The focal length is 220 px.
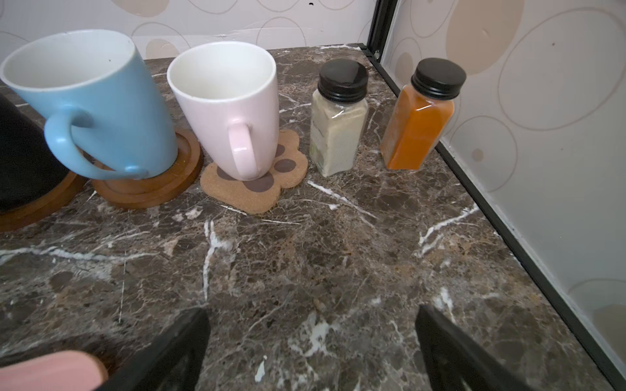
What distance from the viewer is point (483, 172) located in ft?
1.013

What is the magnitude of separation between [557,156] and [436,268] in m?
0.176

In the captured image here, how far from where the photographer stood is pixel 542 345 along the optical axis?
0.579ft

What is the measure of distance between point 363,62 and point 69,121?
15.95 inches

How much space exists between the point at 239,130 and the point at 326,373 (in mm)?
173

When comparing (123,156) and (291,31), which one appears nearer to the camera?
(123,156)

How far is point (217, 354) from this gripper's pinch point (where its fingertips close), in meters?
0.115

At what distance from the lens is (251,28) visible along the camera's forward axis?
0.420 m

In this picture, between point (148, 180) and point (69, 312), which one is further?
point (148, 180)

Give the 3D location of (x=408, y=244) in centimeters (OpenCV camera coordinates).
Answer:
(9.4, 4.7, 21.7)

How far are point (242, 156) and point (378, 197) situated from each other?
156 mm

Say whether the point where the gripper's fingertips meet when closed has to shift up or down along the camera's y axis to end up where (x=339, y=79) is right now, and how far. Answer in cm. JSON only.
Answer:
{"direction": "up", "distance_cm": 13.6}

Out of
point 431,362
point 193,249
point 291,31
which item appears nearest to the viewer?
point 431,362

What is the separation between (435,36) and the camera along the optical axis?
352 mm

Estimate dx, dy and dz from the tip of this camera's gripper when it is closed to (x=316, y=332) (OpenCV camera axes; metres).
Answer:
(0.004, 0.052, 0.079)

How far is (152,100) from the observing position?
0.190 m

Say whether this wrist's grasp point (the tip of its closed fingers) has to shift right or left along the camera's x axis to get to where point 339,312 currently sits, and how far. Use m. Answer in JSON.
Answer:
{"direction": "right", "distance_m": 0.023}

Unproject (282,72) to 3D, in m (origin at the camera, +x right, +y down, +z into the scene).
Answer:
(-0.051, -0.194, 0.373)

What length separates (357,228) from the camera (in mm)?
223

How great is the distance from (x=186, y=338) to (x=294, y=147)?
8.56 inches

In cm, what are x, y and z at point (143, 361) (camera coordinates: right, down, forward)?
(-4.9, 4.6, 6.4)

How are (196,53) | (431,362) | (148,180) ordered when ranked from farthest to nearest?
(148,180) > (196,53) > (431,362)

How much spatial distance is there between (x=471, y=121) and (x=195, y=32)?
486 mm

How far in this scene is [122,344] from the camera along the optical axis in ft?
0.535

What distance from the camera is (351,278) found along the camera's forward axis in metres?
0.197

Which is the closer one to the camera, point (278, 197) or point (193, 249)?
point (193, 249)

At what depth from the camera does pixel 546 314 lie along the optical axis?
7.43 inches
